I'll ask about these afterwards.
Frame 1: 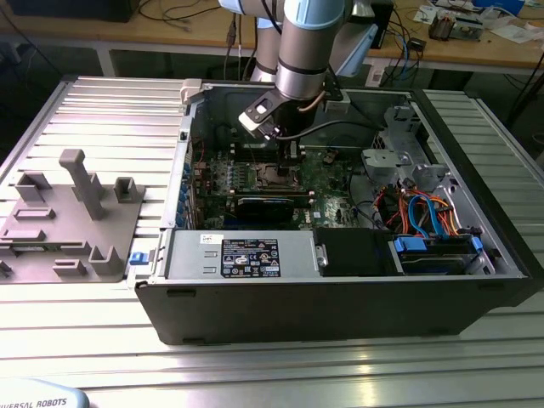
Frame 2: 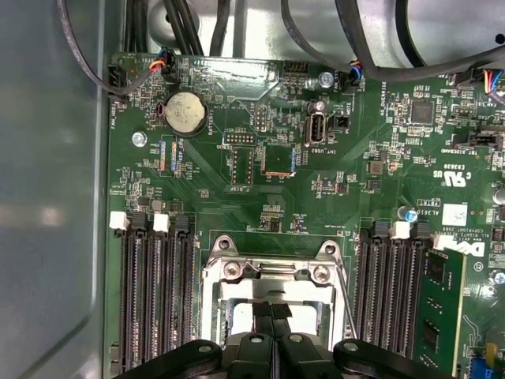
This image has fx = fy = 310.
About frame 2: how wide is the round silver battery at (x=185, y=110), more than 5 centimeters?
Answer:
nope
